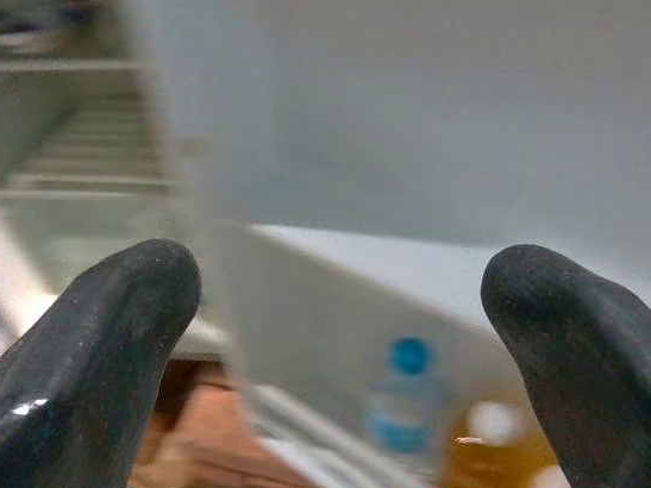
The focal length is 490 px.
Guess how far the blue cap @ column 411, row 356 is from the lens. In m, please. It's roughly 0.405 m from the lens.
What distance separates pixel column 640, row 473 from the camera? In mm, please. 63 mm.
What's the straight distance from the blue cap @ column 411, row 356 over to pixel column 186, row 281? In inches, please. Just about 13.3 in.
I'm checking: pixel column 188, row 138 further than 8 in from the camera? Yes.
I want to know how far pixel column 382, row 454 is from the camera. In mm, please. 458 mm from the camera.
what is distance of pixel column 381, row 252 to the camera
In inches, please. Roughly 13.4 in from the viewpoint.
